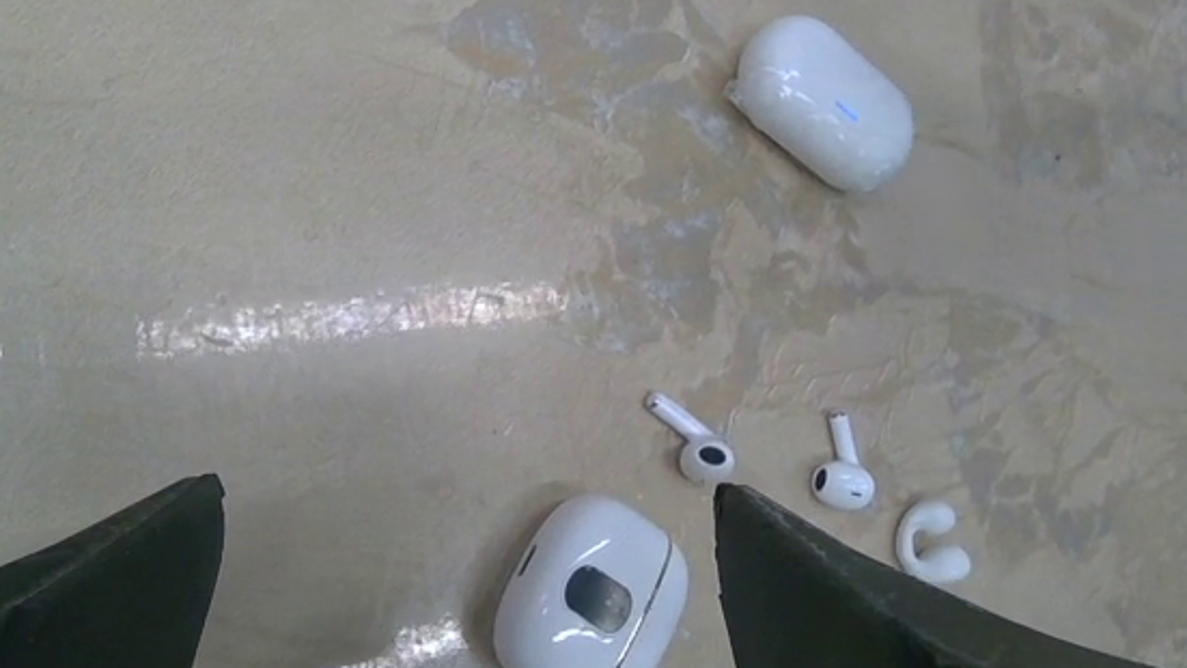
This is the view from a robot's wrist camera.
The real-world width of the white pebble-shaped plastic charging case at (806, 87) is close to 39 millimetres.
Measured along its longest side, the white pebble-shaped plastic charging case at (806, 87) is about 64 millimetres.
The range from the camera to the white pebble-shaped plastic charging case at (806, 87) is 258 millimetres.
